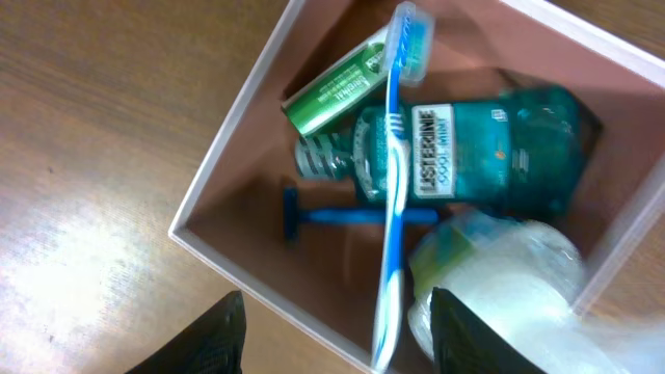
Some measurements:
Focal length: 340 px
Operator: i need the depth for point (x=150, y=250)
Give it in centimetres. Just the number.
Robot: 29.3
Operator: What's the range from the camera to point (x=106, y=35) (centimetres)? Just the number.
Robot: 28.8
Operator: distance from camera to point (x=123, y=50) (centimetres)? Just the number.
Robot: 28.6
